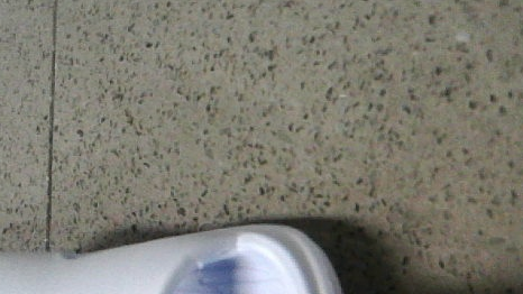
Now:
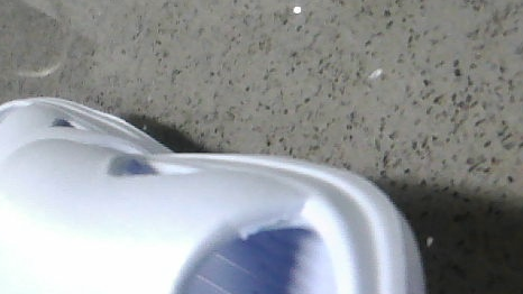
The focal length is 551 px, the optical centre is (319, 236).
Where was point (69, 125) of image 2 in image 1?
out of view
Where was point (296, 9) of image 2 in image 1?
out of view
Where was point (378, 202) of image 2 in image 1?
moved
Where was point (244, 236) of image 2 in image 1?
moved
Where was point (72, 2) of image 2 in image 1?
out of view
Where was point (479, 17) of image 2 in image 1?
out of view
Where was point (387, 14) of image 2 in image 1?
out of view
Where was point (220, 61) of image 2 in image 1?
out of view
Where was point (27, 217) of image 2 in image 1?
out of view
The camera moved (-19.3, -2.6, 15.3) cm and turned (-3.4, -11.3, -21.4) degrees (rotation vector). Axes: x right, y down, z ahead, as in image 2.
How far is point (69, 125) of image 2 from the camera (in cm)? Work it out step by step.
In image 1: out of view, so can't triangulate
Estimated depth: about 25.6 cm
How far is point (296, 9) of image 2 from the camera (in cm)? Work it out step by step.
In image 1: out of view, so can't triangulate
Estimated depth: about 24.6 cm
